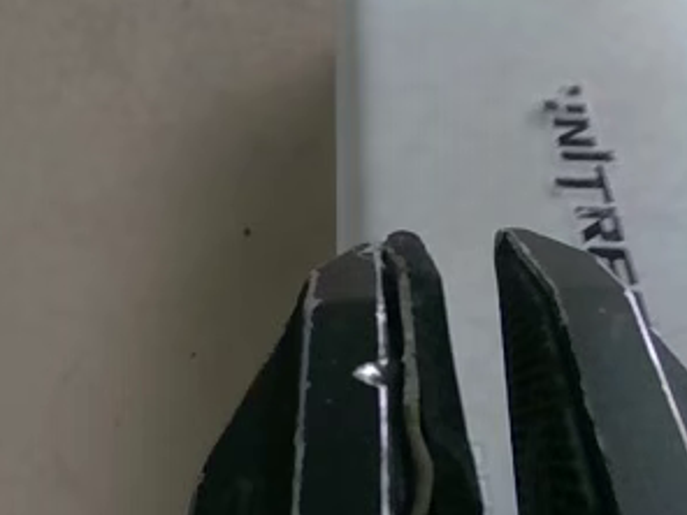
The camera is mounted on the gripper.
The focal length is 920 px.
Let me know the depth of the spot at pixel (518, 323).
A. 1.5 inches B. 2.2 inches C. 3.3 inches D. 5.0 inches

C. 3.3 inches

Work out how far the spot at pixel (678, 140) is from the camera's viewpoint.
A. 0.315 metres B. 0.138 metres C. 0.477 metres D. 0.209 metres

B. 0.138 metres

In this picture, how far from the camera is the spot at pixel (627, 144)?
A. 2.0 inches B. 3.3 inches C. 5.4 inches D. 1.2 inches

C. 5.4 inches

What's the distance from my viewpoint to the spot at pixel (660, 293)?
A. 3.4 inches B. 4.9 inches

B. 4.9 inches

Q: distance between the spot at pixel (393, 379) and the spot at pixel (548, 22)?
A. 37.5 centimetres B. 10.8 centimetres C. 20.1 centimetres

B. 10.8 centimetres

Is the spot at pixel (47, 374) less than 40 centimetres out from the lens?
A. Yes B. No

A. Yes

